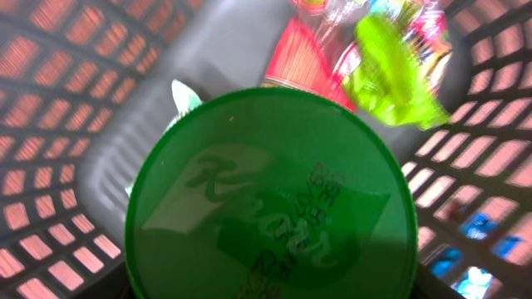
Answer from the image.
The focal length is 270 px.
Along whichever side is longest, how long is the green bag near <385, 85> in mm? Answer in JSON. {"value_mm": 73}
With the gripper opened to 20 millimeters, will the green bag near <385, 85> fit between the fingers? Answer in JSON. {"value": false}
how far away is the green bag near <385, 85> from the camera in this shot
Answer in mm. Answer in JSON. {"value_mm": 182}
Measure the straight-line distance from the green bag near <385, 85> to the green-capped container near <272, 215>. Answer in mm. Answer in JSON. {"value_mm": 155}
